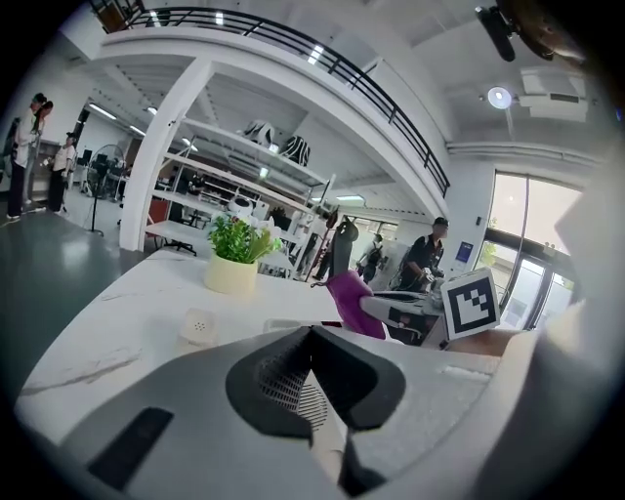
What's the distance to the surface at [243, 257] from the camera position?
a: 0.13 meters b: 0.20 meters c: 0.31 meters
c
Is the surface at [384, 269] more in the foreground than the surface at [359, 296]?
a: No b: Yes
a
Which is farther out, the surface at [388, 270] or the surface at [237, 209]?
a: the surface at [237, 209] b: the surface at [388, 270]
b
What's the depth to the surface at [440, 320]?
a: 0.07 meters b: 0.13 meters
b
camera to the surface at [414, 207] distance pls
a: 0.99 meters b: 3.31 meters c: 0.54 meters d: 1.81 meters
b
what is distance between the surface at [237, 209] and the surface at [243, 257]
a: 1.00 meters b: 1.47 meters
b
